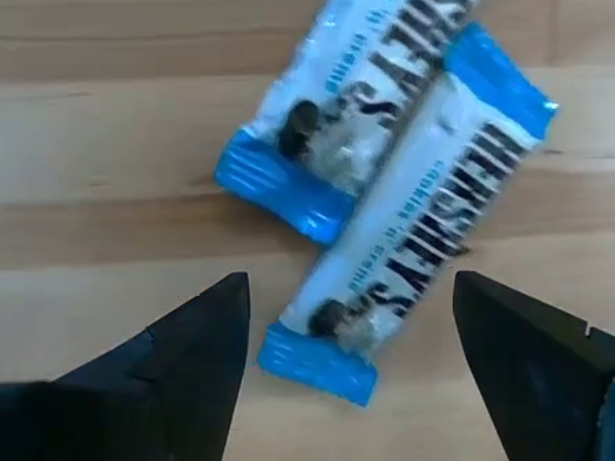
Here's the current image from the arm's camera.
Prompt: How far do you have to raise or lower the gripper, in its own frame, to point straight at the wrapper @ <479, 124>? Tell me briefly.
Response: It's 1.5 inches up in the gripper's frame.

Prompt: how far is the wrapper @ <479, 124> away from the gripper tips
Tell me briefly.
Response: Roughly 1.9 inches.

